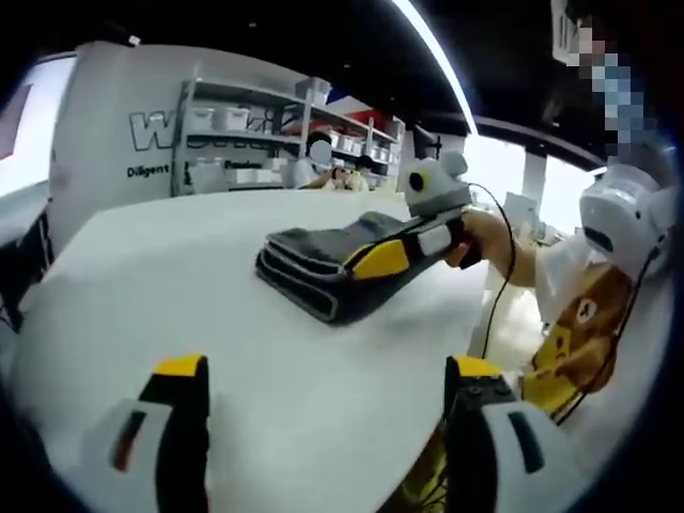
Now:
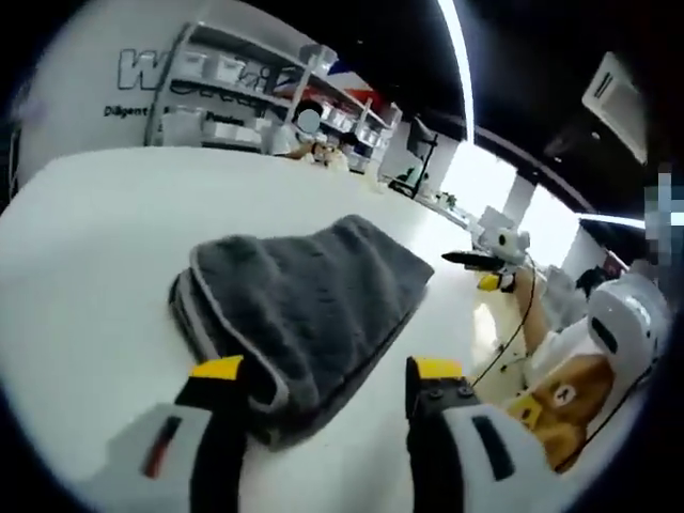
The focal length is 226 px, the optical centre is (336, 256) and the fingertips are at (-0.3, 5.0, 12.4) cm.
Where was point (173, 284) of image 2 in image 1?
[257, 257]
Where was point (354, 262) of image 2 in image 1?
[375, 237]
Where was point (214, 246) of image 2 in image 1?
[280, 234]
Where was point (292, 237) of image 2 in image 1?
[331, 229]
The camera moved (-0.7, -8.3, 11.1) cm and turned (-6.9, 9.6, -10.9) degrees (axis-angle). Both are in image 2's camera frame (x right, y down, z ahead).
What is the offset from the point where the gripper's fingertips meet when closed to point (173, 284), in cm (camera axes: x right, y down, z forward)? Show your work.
Match in image 1: (257, 257)
Lens distortion: too large to triangulate
Depth ≈ 15.9 cm
Right of the camera ≈ -14.3 cm
Down from the camera ≈ 2.5 cm
From the fingertips = (right, down, depth) - fingertips = (-14.3, 2.5, 15.9) - (-0.3, 5.0, 12.4) = (-14.0, -2.5, 3.5) cm
Between the fingers? no
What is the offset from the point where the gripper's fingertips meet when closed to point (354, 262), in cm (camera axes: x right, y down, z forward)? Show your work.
Match in image 1: (375, 237)
Lens distortion: small
Without the rotation = (375, 237) rotated by (6.9, -9.6, 10.9) degrees = (343, 214)
Disparity in y = 214 - 262 = -48 px
Pixels from centre = 214 - 256 = -42 px
Depth = (focal length * move down - pixels from centre * move ahead) / disparity = (226 * (-8.3) - (-42) * 11.1) / (-48) = (-1875.8 - (-466.2)) / (-48) = -1409.6 / (-48) = 29.4 cm
Right of the camera = (x - centre x) * depth / focal length = (354 - 336) * 29.4 / 226 = 2.3 cm
Down from the camera = (y - centre y) * depth / focal length = (262 - 256) * 29.4 / 226 = 0.8 cm
From the fingertips = (right, down, depth) - fingertips = (2.3, 0.8, 29.4) - (-0.3, 5.0, 12.4) = (2.6, -4.2, 17.0) cm
Between the fingers? no
